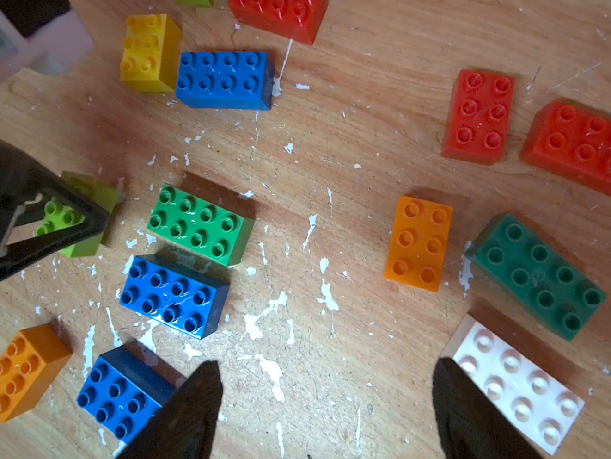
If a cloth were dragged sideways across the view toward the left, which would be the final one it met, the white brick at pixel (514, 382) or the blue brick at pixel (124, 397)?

the blue brick

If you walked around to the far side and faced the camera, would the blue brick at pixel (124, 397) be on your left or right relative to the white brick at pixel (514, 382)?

right

